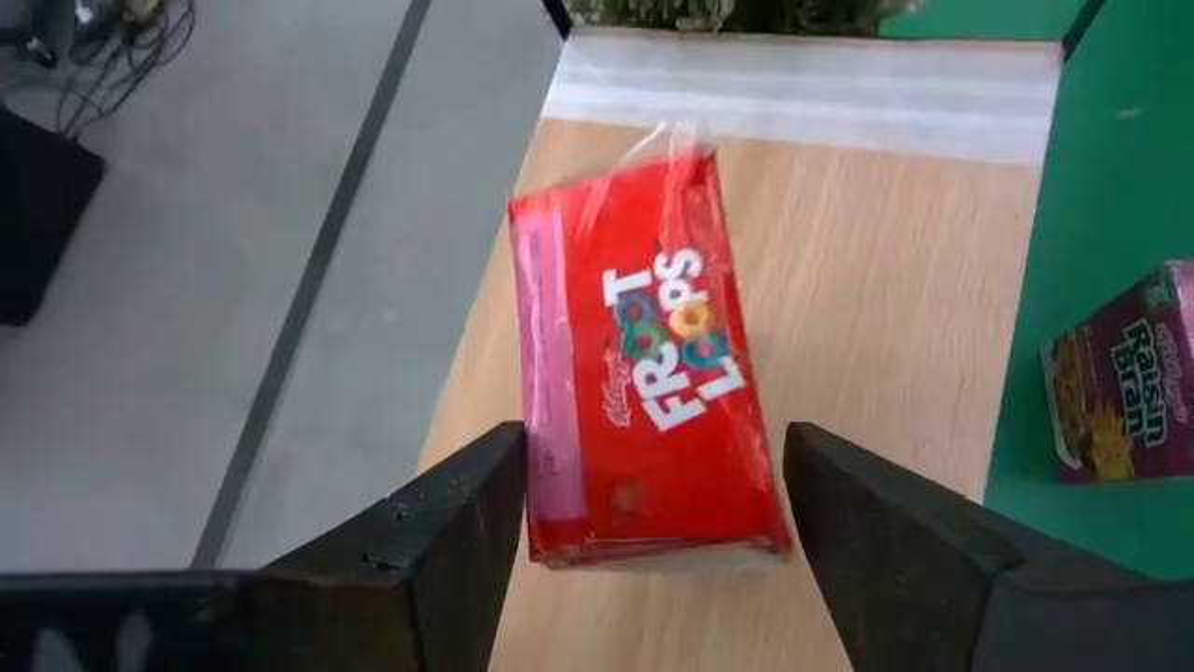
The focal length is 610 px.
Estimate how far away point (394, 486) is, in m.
1.308
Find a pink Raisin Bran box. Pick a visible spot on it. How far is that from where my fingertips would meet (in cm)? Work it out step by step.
Where the fingertips would meet: pixel (658, 447), depth ≈ 11.0 cm
Pink Raisin Bran box: pixel (1116, 363), depth ≈ 24.5 cm
Forward = object depth − fingertip depth = 24.5 − 11.0 = 13.5 cm
Right of the fingertips ≈ 20.0 cm
Down from the fingertips ≈ -1.0 cm
Total distance = √(forward² + right² + down²) = √(13.5² + 20.0² + (-1.0)²) = 24.2 cm
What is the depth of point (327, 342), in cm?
145.0
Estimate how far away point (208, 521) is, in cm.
141.5
